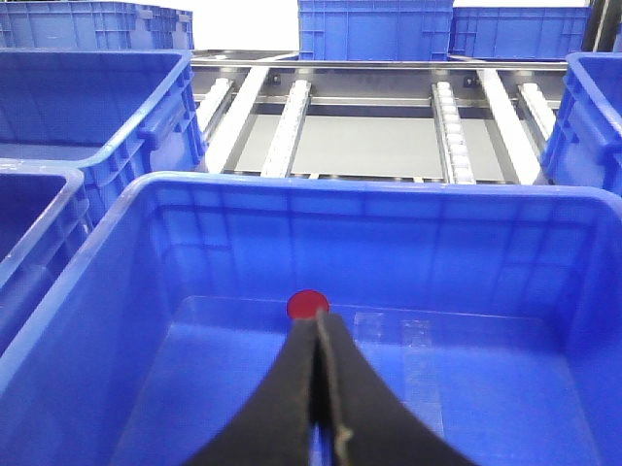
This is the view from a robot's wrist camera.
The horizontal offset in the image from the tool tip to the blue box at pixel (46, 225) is 0.22 m to the left.
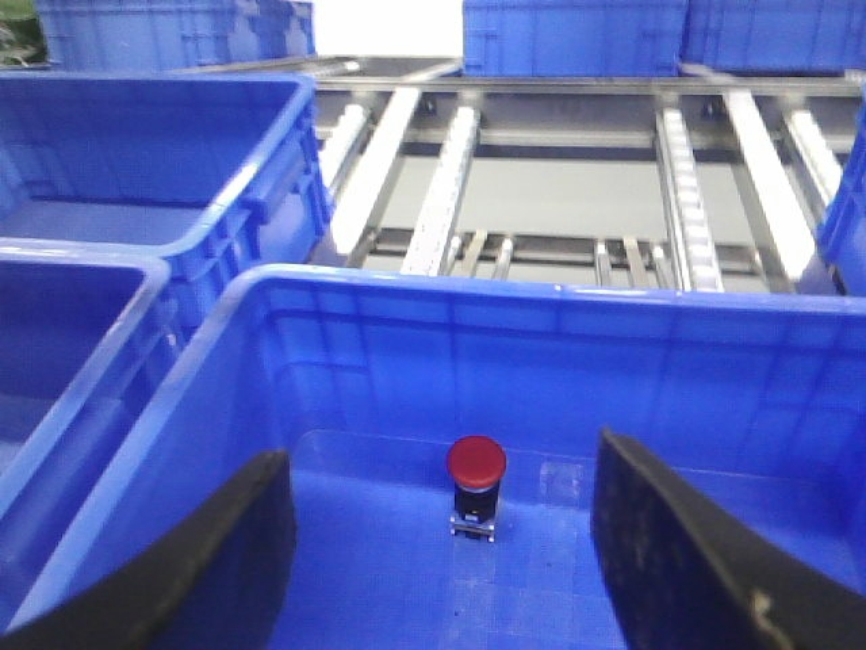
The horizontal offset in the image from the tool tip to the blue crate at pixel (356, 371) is 0.06 m to the left.
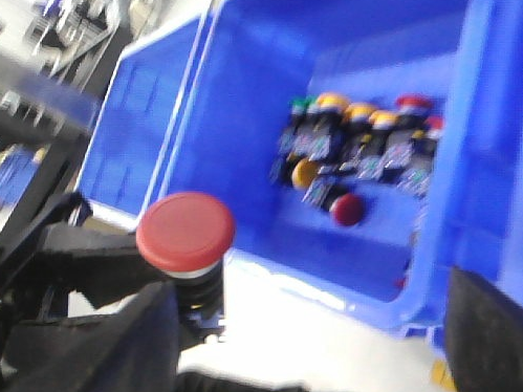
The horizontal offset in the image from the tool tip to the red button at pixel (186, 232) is 0.05 m to the left.
